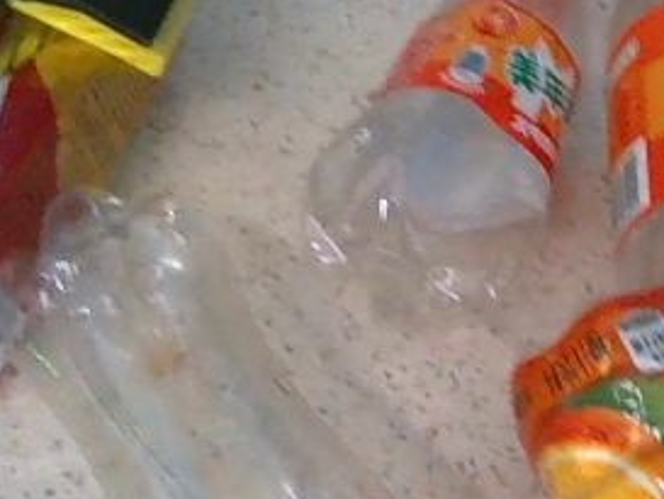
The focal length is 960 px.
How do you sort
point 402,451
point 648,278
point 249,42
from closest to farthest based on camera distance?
point 648,278
point 402,451
point 249,42

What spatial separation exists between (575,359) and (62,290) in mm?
127

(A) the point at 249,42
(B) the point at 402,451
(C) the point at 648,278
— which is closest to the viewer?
(C) the point at 648,278

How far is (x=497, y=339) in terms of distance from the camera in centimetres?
27.6

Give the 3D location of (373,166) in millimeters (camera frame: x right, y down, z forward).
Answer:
(11, -20, 242)

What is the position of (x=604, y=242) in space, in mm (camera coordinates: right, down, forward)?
(85, -2, 292)

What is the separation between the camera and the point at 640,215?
9.14 inches

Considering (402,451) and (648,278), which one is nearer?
(648,278)

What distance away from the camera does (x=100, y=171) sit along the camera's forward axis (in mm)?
300

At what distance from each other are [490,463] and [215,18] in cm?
20.6

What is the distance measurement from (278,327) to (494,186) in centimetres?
8.1

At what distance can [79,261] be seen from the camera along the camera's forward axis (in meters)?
0.249

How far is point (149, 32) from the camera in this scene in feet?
0.930

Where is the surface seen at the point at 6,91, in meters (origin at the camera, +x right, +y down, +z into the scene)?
(-0.087, -0.042, 0.271)

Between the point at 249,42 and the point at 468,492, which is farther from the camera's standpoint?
the point at 249,42

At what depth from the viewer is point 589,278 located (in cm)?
28.5

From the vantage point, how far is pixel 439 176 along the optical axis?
0.243 m

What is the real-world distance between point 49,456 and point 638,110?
7.47 inches

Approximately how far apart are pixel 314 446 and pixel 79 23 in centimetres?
13.3

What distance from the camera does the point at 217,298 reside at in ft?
0.818

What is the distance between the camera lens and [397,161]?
0.242m

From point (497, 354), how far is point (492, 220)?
0.150ft
